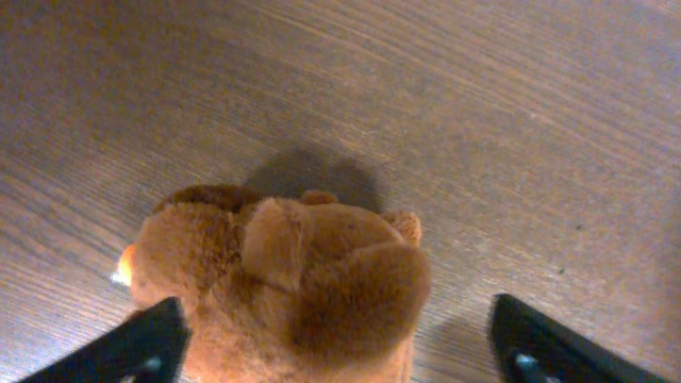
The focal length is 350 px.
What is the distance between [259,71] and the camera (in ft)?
0.65

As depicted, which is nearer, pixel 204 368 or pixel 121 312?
pixel 204 368

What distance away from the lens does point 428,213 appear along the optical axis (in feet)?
0.63

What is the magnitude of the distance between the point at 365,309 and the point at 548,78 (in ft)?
0.63

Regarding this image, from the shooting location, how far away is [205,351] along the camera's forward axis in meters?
0.12

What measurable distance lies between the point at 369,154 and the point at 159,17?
0.475 ft

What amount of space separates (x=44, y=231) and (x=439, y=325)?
21.2cm

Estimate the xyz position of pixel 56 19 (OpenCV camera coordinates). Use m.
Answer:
(-0.160, -0.097, 0.192)

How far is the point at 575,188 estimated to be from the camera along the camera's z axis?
0.663ft

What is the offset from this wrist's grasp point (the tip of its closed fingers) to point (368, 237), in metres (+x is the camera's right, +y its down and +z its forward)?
(0.010, -0.019, 0.017)

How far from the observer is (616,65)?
0.22m

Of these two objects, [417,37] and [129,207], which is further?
[417,37]

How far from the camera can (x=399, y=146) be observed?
19.8 cm

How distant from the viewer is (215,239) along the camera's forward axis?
0.385 ft

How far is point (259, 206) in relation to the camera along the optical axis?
0.11 m

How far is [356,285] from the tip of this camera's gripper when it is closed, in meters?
0.01

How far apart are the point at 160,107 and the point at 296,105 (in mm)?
75

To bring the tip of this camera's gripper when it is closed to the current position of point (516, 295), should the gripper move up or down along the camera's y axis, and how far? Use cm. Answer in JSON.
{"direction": "down", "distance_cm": 2.3}

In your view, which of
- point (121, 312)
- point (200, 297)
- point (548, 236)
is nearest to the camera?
point (200, 297)

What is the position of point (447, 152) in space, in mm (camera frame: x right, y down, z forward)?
(61, -23, 199)

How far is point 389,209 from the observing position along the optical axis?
19.2cm

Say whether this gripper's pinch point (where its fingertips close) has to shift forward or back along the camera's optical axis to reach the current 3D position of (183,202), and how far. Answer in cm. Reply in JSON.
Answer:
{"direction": "forward", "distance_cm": 3.1}

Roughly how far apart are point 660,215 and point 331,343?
0.725 feet

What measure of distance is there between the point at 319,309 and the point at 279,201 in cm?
3.5

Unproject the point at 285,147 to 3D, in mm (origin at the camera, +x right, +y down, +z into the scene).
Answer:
(-31, -25, 192)

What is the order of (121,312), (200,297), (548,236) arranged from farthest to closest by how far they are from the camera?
(548,236), (121,312), (200,297)
